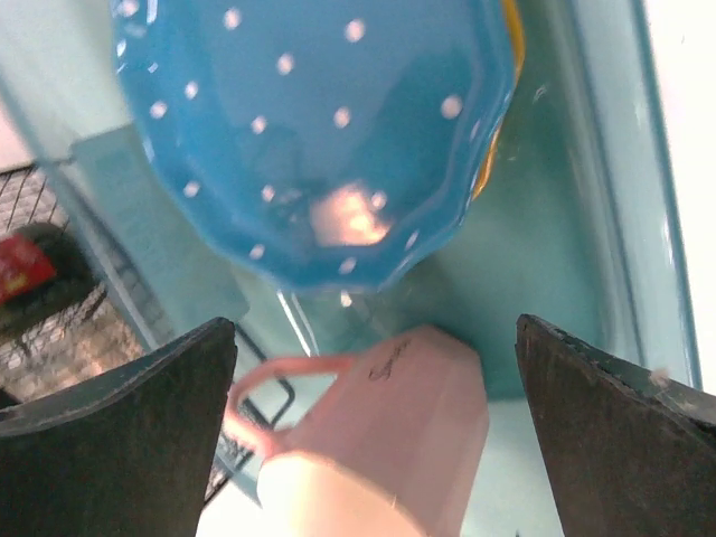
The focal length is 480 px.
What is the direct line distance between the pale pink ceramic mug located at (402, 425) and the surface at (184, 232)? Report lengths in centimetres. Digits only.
16.7
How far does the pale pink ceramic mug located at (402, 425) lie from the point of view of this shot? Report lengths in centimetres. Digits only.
19.2
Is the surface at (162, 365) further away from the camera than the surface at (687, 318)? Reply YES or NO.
NO
